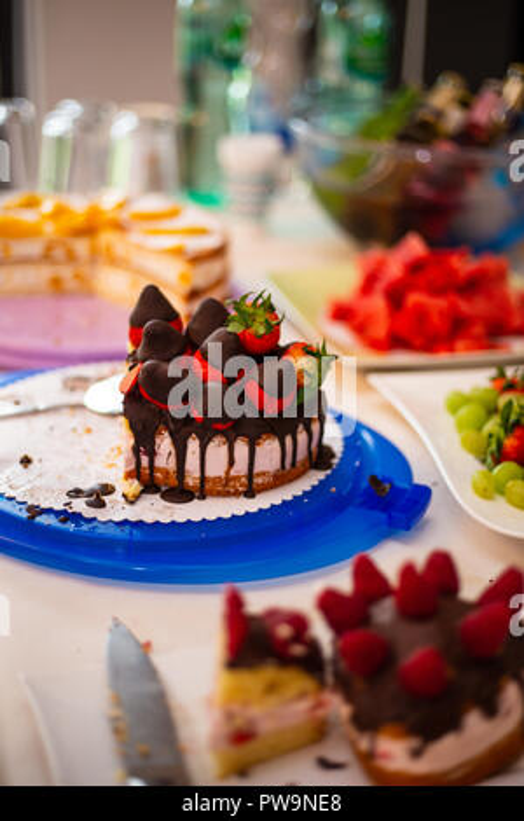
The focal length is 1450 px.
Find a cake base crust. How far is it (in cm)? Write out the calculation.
Position in the image: (224, 481)
Opposite edges: (126, 479), (306, 472)
Size in the image = sqrt((306 - 126)**2 + (479 - 472)**2) = 180 px
Physical size ~ 14.4 cm
Depth = focal length * physical size / size in the image = 1450 * 14.4 / 180 = 116.0 cm
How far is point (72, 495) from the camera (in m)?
1.137
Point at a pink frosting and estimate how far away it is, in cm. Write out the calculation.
Position in the image: (220, 455)
Opposite edges: (126, 460), (315, 446)
Size in the image = sqrt((315 - 126)**2 + (460 - 446)**2) = 190 px
Physical size ~ 15.1 cm
Depth = focal length * physical size / size in the image = 1450 * 15.1 / 190 = 115.2 cm
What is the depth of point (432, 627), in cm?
88.3
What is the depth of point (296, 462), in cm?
118.5
